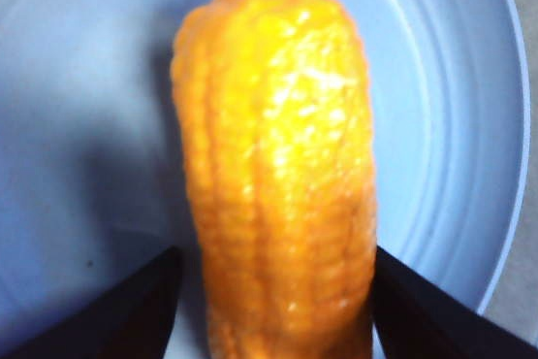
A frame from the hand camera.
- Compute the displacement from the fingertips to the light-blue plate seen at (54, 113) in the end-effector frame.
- 5.8 cm left; 4.0 cm up; 0.6 cm forward.
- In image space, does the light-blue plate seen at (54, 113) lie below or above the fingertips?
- Above.
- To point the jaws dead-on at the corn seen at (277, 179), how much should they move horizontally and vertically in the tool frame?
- 0.0 cm left; 3.5 cm up.
